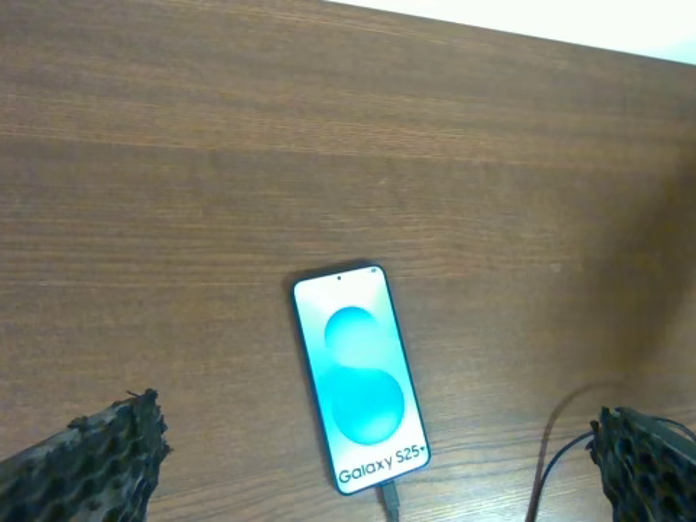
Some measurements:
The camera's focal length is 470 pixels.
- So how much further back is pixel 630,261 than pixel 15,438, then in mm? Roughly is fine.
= 155
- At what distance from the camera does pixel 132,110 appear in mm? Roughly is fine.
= 358
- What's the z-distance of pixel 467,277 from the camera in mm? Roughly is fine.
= 402
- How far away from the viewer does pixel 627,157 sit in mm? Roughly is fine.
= 483
